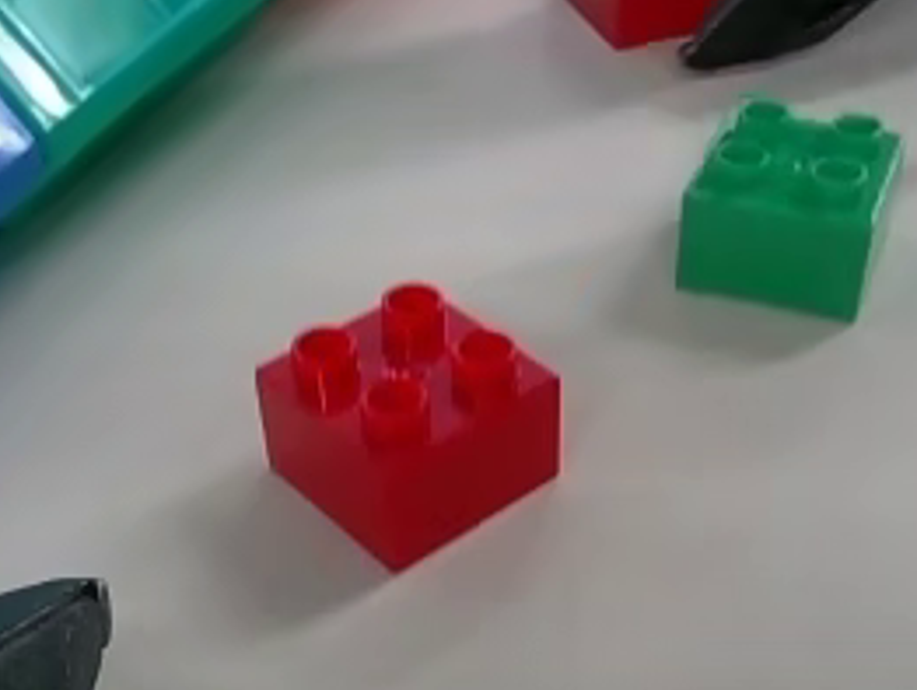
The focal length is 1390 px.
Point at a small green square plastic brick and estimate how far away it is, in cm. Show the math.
Pixel: (785, 197)
Opposite edges: (690, 187), (879, 222)
Size in pixels = √((879 - 690)² + (222 - 187)²) = 192 px
Physical size ≈ 3.2 cm
Depth = focal length × physical size / size in pixels = 1390 × 3.2 / 192 = 23.2 cm
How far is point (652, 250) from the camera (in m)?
0.249
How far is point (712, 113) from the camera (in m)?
0.282
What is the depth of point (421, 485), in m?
0.188
